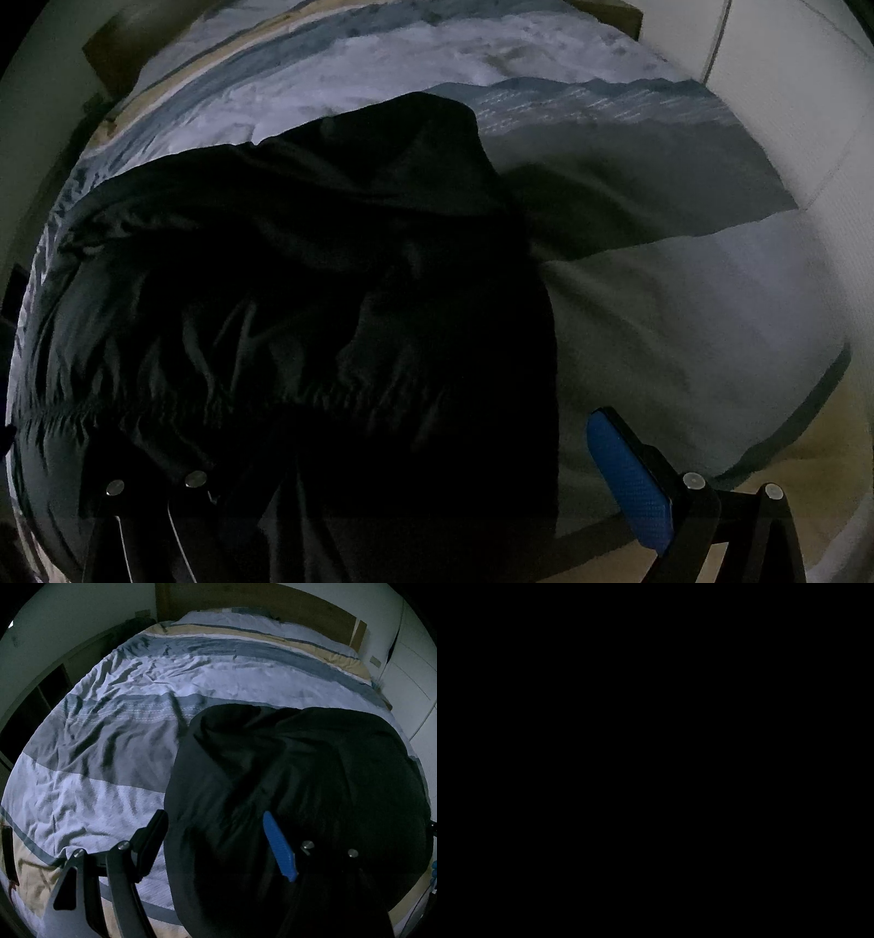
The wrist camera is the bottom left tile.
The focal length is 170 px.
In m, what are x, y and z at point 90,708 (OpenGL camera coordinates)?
(-0.363, 0.168, -0.364)

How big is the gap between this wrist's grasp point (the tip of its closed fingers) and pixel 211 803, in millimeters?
8

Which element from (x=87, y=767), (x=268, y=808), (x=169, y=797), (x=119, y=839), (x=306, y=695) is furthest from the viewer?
(x=306, y=695)

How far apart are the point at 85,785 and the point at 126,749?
0.357 ft

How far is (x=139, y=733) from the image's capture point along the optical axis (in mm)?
317

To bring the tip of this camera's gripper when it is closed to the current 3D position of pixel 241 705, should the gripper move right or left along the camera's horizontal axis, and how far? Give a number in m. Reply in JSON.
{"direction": "right", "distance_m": 0.034}

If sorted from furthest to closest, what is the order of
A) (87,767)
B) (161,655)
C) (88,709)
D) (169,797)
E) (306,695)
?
1. (161,655)
2. (306,695)
3. (88,709)
4. (87,767)
5. (169,797)

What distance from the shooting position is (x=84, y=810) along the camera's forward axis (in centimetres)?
21.8

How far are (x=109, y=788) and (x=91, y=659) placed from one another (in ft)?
4.563

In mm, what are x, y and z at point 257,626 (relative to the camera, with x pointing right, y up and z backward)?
(270, 946, -819)

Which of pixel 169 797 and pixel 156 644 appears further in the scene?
pixel 156 644

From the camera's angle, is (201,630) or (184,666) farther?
(201,630)

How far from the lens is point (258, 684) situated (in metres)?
0.449

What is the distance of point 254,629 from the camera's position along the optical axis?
82.1 cm

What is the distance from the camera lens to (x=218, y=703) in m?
0.384

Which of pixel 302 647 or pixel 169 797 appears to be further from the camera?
pixel 302 647

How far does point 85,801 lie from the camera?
0.742 feet

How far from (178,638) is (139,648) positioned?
0.235 metres

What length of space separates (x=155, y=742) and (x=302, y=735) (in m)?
0.253

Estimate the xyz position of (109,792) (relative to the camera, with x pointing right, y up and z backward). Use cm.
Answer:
(-18.3, -4.3, -24.3)

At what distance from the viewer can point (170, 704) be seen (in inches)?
14.37

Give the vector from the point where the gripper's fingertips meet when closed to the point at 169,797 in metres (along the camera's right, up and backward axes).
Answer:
(-0.046, 0.005, -0.029)

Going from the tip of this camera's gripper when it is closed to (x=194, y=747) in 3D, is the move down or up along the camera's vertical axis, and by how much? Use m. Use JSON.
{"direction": "up", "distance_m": 0.055}

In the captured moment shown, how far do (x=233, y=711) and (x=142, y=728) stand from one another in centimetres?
21.1

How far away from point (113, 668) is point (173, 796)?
662 millimetres

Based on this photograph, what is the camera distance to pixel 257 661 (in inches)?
21.79

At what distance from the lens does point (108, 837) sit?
203 mm
